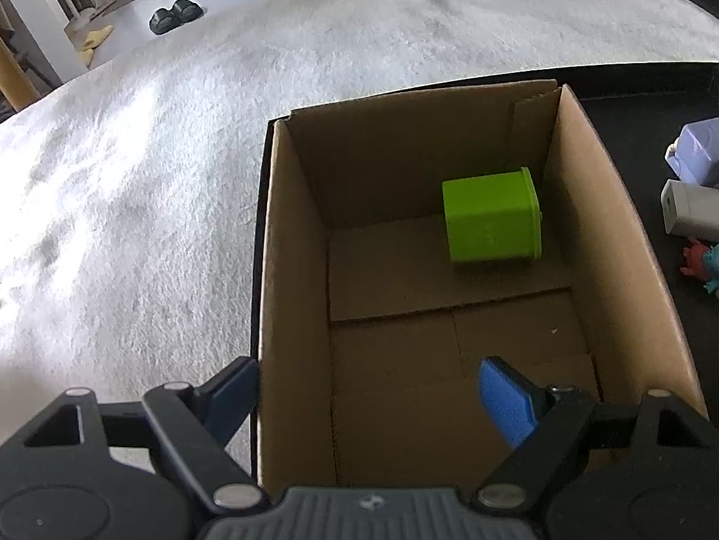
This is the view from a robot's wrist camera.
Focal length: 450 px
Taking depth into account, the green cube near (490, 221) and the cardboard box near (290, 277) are 3.8 inches apart.
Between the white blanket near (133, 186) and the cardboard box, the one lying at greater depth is the white blanket.
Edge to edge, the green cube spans 1.8 inches.
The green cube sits 8.2 inches from the camera.
